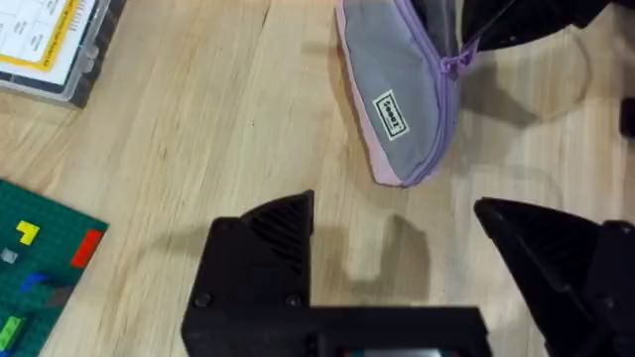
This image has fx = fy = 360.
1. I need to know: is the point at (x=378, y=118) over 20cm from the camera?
yes
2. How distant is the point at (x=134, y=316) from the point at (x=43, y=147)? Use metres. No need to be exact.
They're about 0.18m apart.
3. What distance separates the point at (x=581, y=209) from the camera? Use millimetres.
It's roughly 379mm from the lens.
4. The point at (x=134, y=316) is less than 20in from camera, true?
yes
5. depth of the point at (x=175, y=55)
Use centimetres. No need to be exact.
36cm from the camera.
